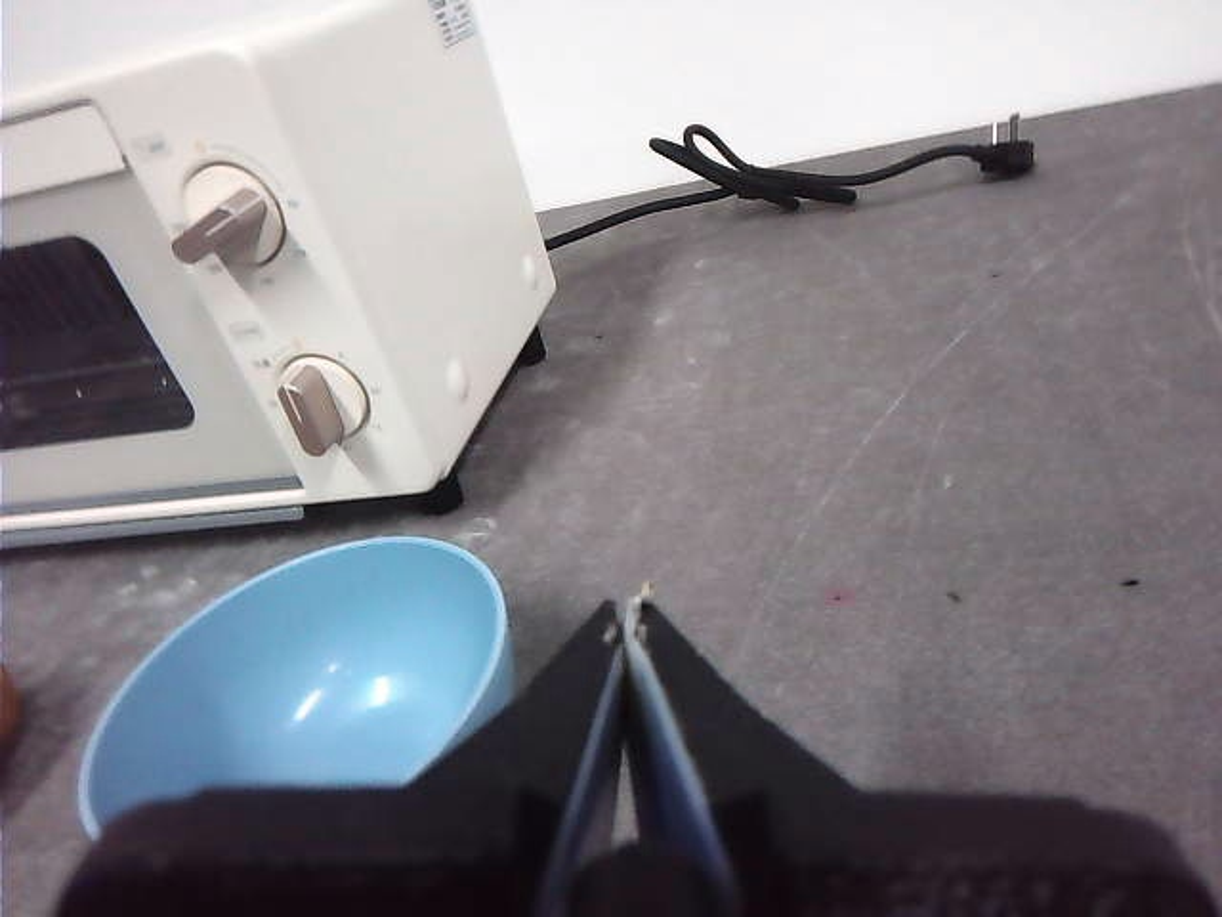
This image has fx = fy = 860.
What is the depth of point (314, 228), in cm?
30.5
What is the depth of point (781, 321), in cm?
48.8
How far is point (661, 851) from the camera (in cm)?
7.4
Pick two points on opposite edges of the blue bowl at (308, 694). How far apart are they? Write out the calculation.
True size: about 12.3 cm
Edges: (105, 710), (510, 640)
Size in pixels = sqrt((510 - 105)^2 + (710 - 640)^2) = 411 px
